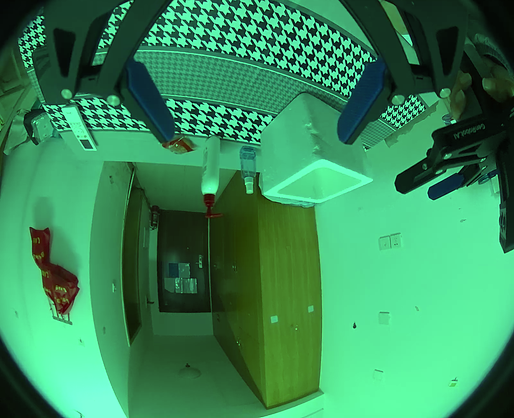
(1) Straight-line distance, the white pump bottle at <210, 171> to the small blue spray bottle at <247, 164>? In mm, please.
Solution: 115 millimeters.
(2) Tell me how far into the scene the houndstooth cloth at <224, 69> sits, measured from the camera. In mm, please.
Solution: 283 millimeters.
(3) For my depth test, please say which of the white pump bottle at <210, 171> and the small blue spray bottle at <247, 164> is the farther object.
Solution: The small blue spray bottle.
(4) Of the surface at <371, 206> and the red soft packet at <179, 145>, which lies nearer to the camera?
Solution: The red soft packet at <179, 145>.
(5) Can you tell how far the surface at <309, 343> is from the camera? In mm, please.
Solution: 1374 millimeters.
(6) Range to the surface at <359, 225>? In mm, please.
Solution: 1307 millimeters.
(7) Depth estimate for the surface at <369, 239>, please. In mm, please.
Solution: 1196 millimeters.
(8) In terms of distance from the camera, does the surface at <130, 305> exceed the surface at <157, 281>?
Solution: No.
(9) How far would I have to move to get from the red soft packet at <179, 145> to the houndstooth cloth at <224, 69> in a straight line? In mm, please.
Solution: 235 millimeters.
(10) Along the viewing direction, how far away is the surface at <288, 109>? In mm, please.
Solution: 369 millimeters.
